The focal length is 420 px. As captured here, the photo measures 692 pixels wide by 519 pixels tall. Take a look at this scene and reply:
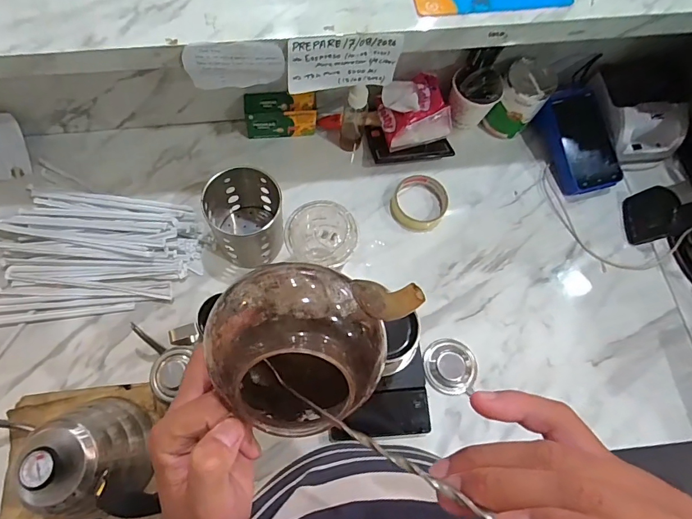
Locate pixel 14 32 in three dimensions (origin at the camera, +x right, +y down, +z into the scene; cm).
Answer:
(-34.9, -23.9, 40.3)

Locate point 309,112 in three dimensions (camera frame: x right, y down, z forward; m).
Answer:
(-0.061, -0.235, 0.662)

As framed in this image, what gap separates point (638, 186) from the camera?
72.4cm

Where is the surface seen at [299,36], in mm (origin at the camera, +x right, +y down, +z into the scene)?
(-52, -239, 445)

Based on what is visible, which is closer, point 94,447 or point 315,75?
point 94,447

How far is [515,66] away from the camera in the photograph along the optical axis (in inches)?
26.10

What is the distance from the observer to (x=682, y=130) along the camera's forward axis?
0.703 metres

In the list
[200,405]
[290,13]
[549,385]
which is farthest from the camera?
[549,385]

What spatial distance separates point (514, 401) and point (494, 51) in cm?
59.9

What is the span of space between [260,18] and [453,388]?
1.703ft

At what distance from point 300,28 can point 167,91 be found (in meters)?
0.275

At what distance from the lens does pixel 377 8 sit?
476mm

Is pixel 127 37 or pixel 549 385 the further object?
pixel 549 385

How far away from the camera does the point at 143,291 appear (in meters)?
0.576

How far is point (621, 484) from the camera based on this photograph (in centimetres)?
15.9

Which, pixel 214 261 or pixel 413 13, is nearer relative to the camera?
pixel 413 13

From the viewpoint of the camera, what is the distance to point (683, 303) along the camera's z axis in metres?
0.663

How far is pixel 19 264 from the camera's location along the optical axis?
1.825 feet

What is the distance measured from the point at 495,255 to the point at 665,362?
267 millimetres

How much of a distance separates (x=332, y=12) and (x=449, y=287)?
0.400 metres

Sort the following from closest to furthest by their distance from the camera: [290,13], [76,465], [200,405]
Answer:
[200,405]
[76,465]
[290,13]

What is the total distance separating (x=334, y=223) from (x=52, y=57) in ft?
1.156

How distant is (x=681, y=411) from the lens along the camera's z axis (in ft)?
2.014
